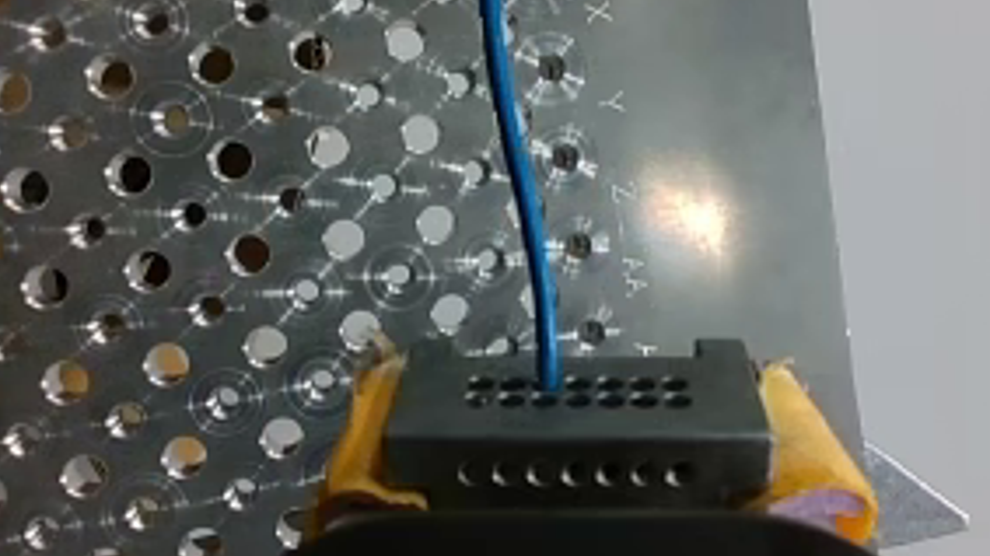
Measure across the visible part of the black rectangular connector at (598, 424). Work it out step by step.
Physical span ≈ 3.8 cm
Edge pixels: (385, 427), (763, 422)
Span in the image = √((763 - 385)² + (427 - 422)²) = 378 px
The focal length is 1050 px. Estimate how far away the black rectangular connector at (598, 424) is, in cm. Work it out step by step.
Depth = focal length × physical span / span in the image = 1050 × 3.8 / 378 = 10.6 cm
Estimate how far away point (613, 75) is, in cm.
23.4
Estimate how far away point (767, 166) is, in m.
0.242
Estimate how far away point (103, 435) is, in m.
0.219
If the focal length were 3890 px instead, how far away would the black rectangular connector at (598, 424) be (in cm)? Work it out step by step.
Depth = focal length × physical span / span in the image = 3890 × 3.8 / 378 = 39.1 cm
